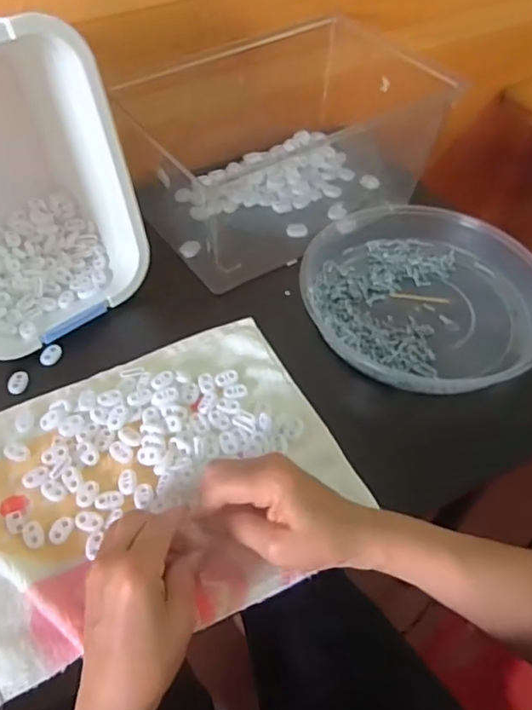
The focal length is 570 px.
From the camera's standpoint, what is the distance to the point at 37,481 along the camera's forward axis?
44.7cm

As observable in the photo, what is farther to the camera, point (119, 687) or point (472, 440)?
point (472, 440)

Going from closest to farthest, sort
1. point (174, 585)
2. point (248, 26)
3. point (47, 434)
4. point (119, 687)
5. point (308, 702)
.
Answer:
1. point (119, 687)
2. point (174, 585)
3. point (47, 434)
4. point (308, 702)
5. point (248, 26)

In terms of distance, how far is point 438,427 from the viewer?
608mm

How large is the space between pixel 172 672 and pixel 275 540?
0.10m

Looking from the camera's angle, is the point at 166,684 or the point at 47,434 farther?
the point at 47,434

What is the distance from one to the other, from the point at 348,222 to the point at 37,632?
50.9cm

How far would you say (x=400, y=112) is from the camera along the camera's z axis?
72.8 cm

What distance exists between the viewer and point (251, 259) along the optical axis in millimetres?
632

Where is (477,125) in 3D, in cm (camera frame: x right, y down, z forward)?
(43.1, -47.0, 123.9)

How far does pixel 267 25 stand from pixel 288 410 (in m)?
0.45

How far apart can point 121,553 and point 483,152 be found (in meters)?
1.20

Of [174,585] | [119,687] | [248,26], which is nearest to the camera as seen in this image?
[119,687]

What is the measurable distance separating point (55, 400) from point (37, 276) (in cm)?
14.8

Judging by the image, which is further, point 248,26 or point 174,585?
point 248,26

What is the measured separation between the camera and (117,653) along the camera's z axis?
0.34 m

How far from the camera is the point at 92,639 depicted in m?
0.35

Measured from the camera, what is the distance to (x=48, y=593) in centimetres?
38.0

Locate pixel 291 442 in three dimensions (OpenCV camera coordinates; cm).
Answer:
(2.0, 7.4, 48.2)

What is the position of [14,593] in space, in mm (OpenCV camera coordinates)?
(-180, 171, 392)

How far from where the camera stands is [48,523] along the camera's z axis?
0.43 meters

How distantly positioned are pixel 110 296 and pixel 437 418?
35.5 centimetres

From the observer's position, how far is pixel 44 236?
1.929 ft
